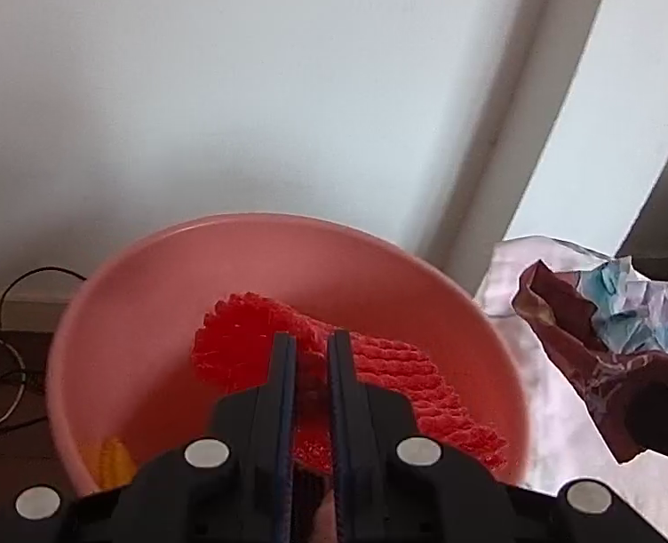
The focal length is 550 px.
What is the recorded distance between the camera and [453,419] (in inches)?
5.68

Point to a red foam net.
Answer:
(424, 383)

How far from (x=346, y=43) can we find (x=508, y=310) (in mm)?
426

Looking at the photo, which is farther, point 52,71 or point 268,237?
point 52,71

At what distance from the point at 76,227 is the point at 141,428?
495 millimetres

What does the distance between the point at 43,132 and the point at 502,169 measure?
0.642 meters

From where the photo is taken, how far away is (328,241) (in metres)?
0.330

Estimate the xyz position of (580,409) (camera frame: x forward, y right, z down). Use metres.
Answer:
(0.309, 0.153, 0.089)

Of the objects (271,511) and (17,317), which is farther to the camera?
(17,317)

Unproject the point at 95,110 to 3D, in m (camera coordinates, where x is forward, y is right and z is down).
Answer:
(0.612, -0.297, -0.195)

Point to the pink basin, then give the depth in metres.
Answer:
(105, 320), 0.261 metres

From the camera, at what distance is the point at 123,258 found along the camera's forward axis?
10.57 inches

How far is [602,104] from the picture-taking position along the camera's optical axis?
2.141ft

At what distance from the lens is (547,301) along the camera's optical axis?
0.514 ft

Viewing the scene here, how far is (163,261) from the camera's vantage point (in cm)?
29.5

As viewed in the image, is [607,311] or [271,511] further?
[607,311]

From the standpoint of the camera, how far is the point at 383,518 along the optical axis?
75 mm

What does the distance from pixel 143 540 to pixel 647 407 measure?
14.3 centimetres

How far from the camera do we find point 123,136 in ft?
2.118
